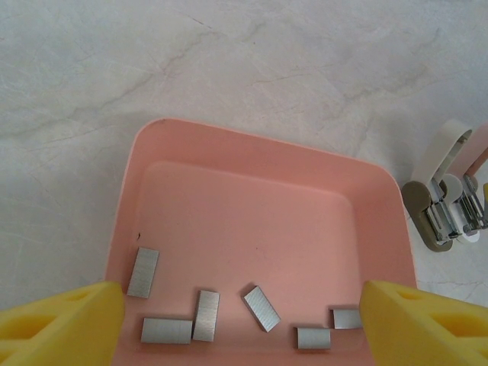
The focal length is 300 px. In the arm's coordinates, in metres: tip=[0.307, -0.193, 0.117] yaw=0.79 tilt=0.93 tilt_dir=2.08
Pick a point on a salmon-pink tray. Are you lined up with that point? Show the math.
Salmon-pink tray: pixel (259, 191)
Spot straight below the gripper: (183, 308)
Offset right in the picture ≈ 0.048 m
Offset up in the picture ≈ 0.080 m
Picture right, in the arm's axes = (cos(yaw), sin(yaw)) = (cos(0.79), sin(0.79)) = (0.704, 0.710)
Picture up, in the arm's axes = (-sin(yaw), cos(yaw)) = (-0.710, 0.704)
Move = offset right × picture right + offset up × picture up = 0.048 × (0.704, 0.710) + 0.080 × (-0.710, 0.704) = (-0.023, 0.090) m
Target = tip + move = (0.307, -0.193) + (-0.023, 0.090) = (0.284, -0.103) m
Distance to move = √((-0.023)² + 0.090²) = 0.093 m
Lined up (within 0.02 m)? 0.093 ≥ 0.02, so no
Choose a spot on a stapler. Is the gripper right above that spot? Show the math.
Stapler: pixel (446, 206)
Spot straight below the gripper: (183, 308)
Offset right in the picture ≈ 0.219 m
Offset up in the picture ≈ 0.083 m
Picture right, in the arm's axes = (cos(yaw), sin(yaw)) = (cos(0.79), sin(0.79)) = (0.704, 0.710)
Picture up, in the arm's axes = (-sin(yaw), cos(yaw)) = (-0.710, 0.704)
Move = offset right × picture right + offset up × picture up = 0.219 × (0.704, 0.710) + 0.083 × (-0.710, 0.704) = (0.095, 0.214) m
Target = tip + move = (0.307, -0.193) + (0.095, 0.214) = (0.402, 0.021) m
Distance to move = √(0.095² + 0.214²) = 0.234 m
Lined up (within 0.02 m)? 0.234 ≥ 0.02, so no
